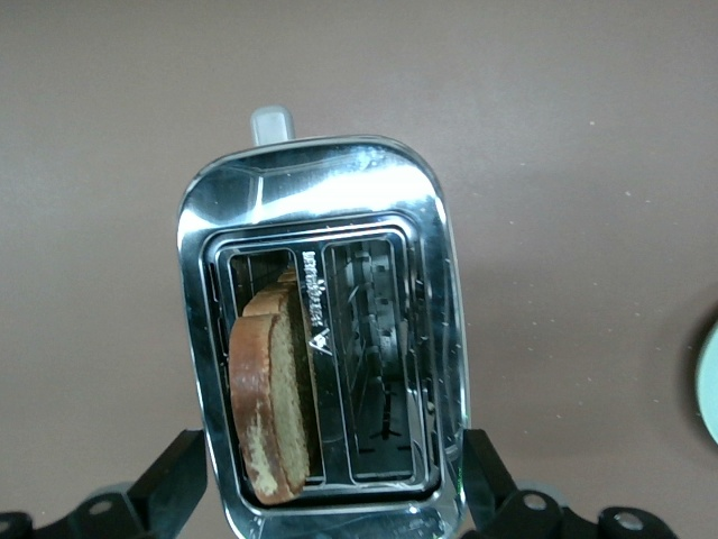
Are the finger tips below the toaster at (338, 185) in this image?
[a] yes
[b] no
[a] yes
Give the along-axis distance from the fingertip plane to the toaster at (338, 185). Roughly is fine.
3 inches
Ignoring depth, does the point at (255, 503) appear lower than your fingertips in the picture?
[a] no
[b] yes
[b] yes
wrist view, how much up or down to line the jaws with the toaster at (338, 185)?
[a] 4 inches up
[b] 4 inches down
[a] 4 inches up
